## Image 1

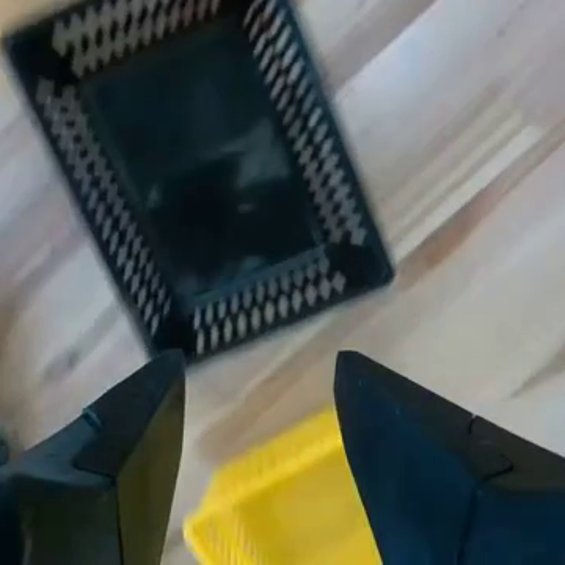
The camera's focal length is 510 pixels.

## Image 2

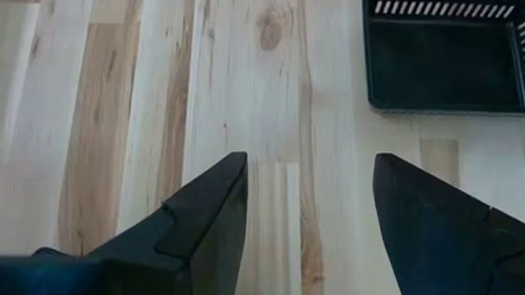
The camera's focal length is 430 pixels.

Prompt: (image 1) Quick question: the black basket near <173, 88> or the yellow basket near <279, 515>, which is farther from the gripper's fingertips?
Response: the yellow basket

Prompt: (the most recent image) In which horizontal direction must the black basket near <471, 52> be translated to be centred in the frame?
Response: left

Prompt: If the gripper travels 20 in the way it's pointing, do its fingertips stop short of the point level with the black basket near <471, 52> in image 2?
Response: nope

